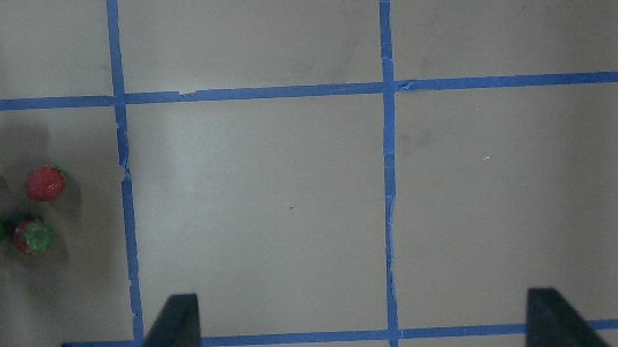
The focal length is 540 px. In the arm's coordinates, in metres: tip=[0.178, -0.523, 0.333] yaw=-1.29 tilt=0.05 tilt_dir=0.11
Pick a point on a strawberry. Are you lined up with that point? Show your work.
Strawberry: at (45, 181)
Going straight down, the gripper lands at: (333, 154)
Gap right in the picture ≈ -0.250 m
Gap up in the picture ≈ -0.013 m
Picture right, in the arm's axes = (cos(yaw), sin(yaw)) = (cos(-1.29), sin(-1.29)) = (0.277, -0.961)
Picture up, in the arm's axes = (-sin(yaw), cos(yaw)) = (0.961, 0.277)
Move = gap right * picture right + gap up * picture up = -0.250 * (0.277, -0.961) + (-0.013) * (0.961, 0.277) = (-0.082, 0.237) m
Target = tip + move = (0.178, -0.523) + (-0.082, 0.237) = (0.096, -0.286) m
Distance to move = sqrt((-0.082)^2 + 0.237^2) = 0.251 m
Lined up (within 0.02 m)? 0.251 >= 0.02, so no
